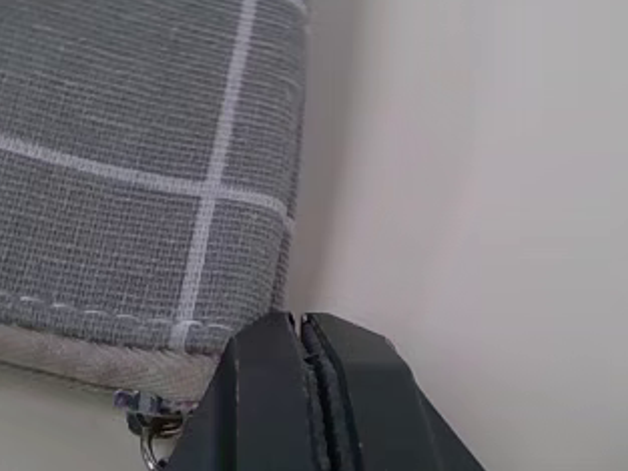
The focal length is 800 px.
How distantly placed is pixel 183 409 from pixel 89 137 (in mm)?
35

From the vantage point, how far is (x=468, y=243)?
0.123m

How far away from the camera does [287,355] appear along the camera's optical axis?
0.252 feet

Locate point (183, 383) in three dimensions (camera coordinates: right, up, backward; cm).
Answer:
(-1.5, -1.7, -9.0)

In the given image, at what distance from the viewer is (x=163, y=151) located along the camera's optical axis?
9.8cm

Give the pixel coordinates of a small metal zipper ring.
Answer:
(149, 441)

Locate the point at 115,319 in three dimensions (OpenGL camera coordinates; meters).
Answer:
(-0.023, -0.010, -0.088)

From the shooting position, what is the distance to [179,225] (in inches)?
3.71

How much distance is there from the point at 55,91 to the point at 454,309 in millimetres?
63

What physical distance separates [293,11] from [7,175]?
48 millimetres

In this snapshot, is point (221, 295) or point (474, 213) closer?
point (221, 295)

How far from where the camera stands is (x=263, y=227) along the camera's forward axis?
0.321ft

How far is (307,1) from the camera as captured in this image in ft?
0.394

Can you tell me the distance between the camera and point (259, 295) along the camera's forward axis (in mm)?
93

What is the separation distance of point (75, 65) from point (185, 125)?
16mm

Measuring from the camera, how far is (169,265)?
92 mm
